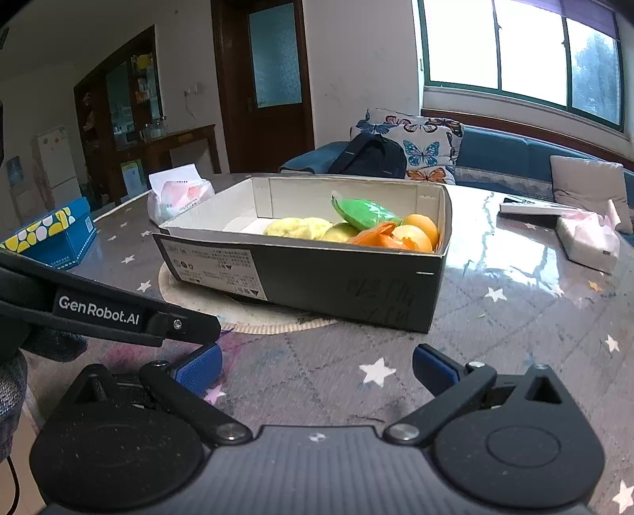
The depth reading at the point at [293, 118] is 218cm.
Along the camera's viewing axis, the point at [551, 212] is 37cm out.
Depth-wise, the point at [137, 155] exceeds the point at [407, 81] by 27cm.
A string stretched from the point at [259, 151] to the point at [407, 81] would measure 143cm.
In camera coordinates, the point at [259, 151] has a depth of 245cm.
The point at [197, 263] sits 26cm from the camera.
